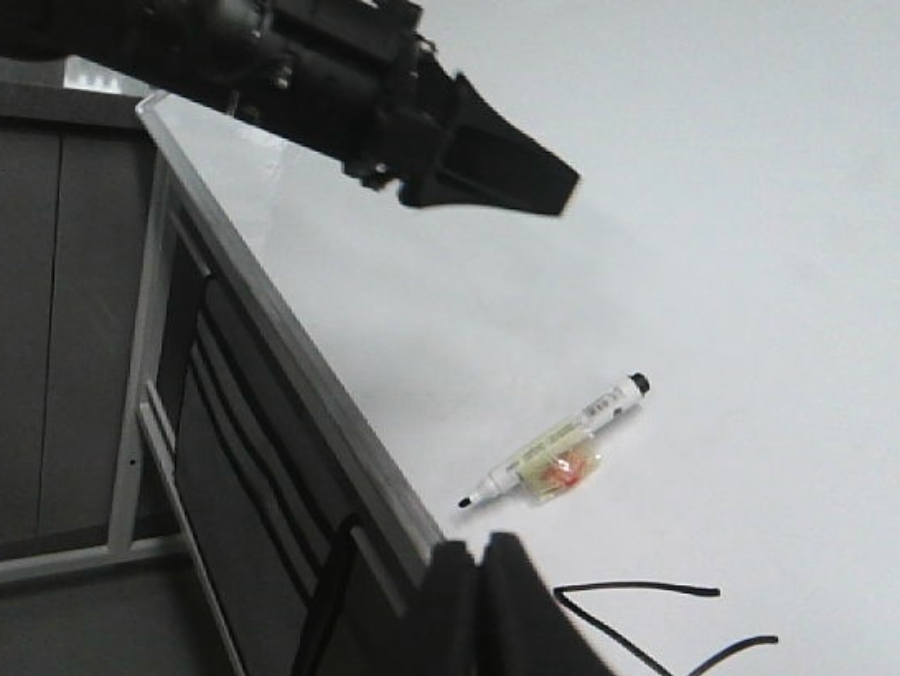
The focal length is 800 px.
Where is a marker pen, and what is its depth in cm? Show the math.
Pixel: (628, 394)
Edge pixels: (459, 507), (647, 379)
Size in the image = √((647 - 459)² + (507 - 379)²) = 227 px
Physical size ≈ 13.7 cm
Distance = focal length · physical size / size in the image = 800 · 13.7 / 227 = 48.3 cm
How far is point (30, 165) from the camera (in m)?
0.924
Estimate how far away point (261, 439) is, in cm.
76.7
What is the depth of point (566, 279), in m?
0.559
